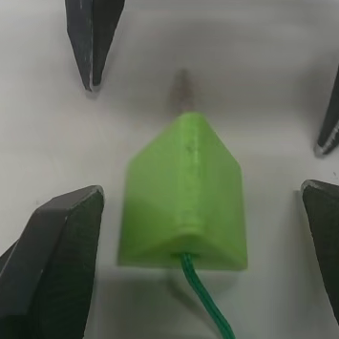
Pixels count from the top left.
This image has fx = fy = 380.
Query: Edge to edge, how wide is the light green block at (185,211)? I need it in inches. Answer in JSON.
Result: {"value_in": 1.2}
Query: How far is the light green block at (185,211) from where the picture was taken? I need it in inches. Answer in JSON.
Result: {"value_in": 3.0}
